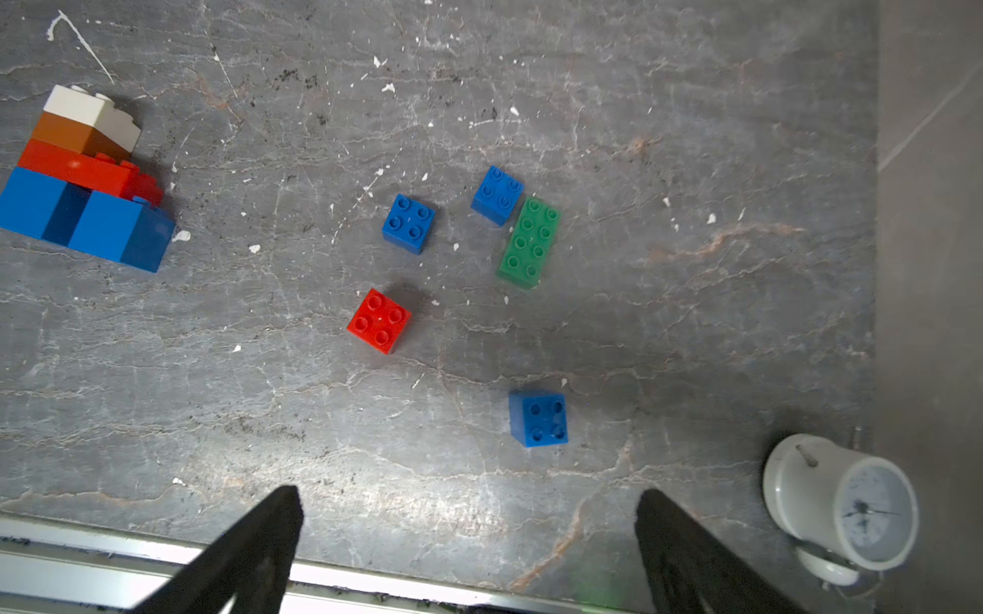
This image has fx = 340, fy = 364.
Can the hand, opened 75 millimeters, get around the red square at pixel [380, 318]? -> Yes
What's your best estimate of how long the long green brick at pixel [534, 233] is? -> 67 millimeters
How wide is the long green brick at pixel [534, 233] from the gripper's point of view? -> 32 millimeters
